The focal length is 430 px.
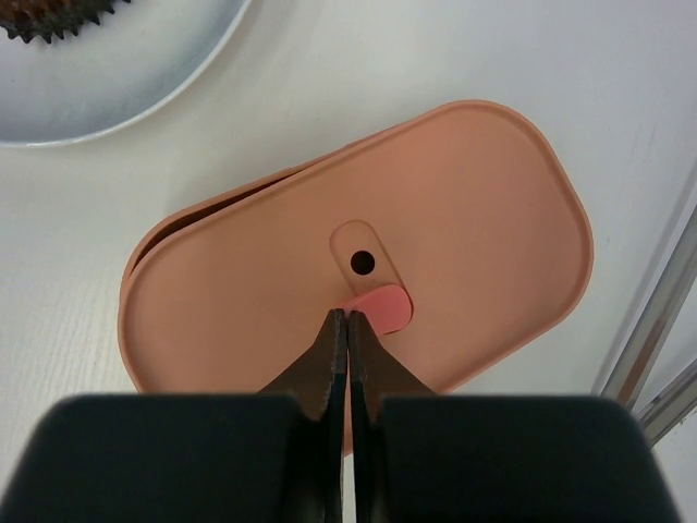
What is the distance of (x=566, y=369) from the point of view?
234 millimetres

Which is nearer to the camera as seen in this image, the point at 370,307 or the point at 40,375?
the point at 370,307

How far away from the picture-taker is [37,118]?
0.178 m

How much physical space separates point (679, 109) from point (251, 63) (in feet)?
0.811

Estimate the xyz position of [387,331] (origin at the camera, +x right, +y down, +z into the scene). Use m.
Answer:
(0.013, 0.025, 0.160)

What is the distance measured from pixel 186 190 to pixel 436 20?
15.7 centimetres

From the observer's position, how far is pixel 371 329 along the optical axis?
0.417 ft

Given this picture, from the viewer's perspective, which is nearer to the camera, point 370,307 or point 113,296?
point 370,307

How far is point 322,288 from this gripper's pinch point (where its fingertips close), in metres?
0.018

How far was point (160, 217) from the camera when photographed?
0.200 m

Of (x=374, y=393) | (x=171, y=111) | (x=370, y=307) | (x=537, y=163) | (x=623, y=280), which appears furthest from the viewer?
(x=623, y=280)

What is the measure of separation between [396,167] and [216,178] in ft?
0.297

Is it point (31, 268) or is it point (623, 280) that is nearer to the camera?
point (31, 268)

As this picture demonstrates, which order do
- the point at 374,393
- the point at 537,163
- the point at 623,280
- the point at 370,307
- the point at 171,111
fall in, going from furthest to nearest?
the point at 623,280 > the point at 171,111 > the point at 537,163 > the point at 370,307 > the point at 374,393

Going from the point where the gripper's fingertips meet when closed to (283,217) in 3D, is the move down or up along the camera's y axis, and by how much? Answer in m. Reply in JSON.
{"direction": "up", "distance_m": 0.038}

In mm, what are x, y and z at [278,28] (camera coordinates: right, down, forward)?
(-37, -118, 211)

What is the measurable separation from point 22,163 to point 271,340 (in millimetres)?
144

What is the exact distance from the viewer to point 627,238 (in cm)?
24.2

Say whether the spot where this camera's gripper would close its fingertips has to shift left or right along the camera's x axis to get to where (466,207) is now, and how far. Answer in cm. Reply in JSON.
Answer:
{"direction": "right", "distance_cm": 4.8}

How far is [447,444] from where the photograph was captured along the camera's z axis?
0.032 m

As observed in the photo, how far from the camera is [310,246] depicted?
160mm

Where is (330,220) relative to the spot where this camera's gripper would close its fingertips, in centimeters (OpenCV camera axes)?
(-0.7, -3.7, 1.3)

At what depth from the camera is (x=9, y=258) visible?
188mm

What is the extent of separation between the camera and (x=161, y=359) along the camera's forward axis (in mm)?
151

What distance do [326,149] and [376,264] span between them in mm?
79

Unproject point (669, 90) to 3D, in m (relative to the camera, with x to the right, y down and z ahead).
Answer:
(0.187, -0.104, 0.249)

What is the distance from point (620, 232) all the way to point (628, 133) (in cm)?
5.8
